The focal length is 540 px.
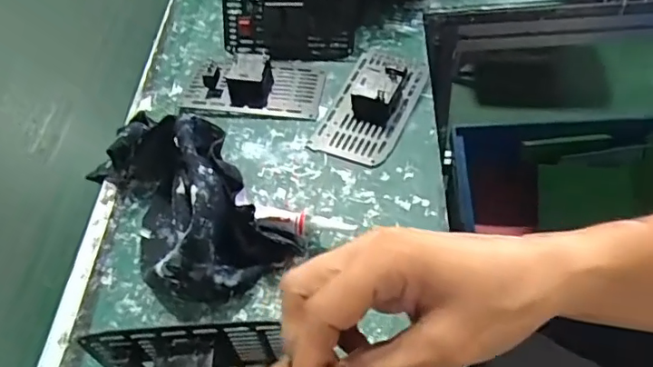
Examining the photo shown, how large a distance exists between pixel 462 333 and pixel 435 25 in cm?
43.4

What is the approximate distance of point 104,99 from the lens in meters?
2.412

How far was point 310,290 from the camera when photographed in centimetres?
24.9

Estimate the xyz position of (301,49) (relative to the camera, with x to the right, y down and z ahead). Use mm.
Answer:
(-25, -135, 544)

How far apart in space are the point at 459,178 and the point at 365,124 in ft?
2.194

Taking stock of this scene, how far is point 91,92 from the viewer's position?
2.373 metres

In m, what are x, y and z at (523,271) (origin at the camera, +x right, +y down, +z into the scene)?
(0.087, 0.039, 0.237)

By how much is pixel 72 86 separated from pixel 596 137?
6.982ft

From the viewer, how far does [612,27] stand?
58.9 cm

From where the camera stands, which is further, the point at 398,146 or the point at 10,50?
the point at 10,50

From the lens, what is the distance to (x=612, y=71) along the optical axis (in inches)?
52.58

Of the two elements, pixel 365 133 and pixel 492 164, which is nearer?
pixel 365 133

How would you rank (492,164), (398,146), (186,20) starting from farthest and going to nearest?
(492,164), (186,20), (398,146)

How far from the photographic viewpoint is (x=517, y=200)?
1.062 meters

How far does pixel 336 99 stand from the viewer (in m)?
0.502

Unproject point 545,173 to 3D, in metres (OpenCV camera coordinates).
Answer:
(0.424, -0.020, 1.042)

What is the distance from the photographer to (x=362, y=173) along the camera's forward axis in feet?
1.472

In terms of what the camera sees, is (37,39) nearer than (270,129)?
No

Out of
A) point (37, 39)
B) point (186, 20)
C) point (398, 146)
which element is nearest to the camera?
point (398, 146)

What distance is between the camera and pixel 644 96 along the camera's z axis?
55.22 inches

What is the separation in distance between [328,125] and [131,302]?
218 mm

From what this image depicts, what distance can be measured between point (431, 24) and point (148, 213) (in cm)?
35.7

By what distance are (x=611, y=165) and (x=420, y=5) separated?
2.090 feet
